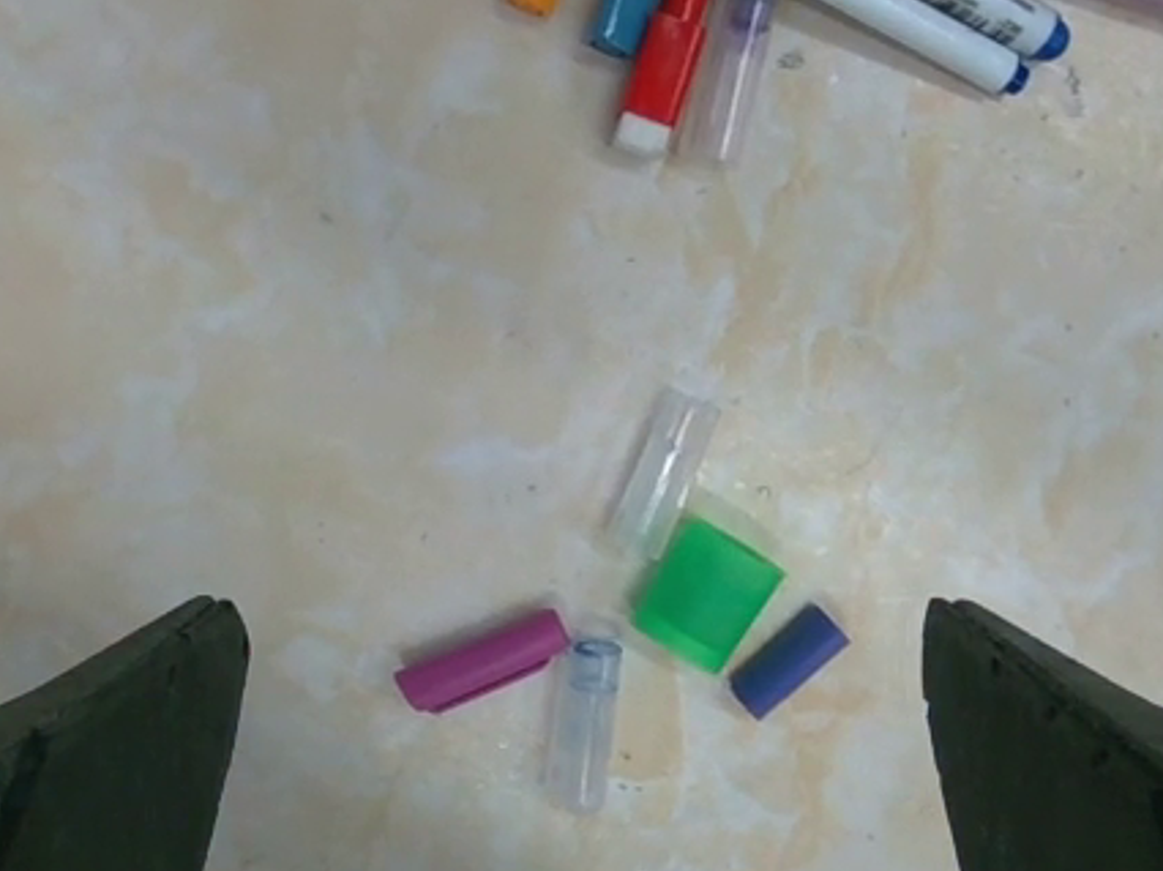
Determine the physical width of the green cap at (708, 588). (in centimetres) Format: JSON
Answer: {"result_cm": 3}
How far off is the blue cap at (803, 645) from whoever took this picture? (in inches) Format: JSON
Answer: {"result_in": 11}
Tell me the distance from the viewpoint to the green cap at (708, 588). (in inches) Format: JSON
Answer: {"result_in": 11}
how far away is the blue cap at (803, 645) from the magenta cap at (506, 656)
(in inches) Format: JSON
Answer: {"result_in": 3}
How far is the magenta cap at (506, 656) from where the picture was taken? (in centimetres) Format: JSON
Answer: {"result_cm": 28}
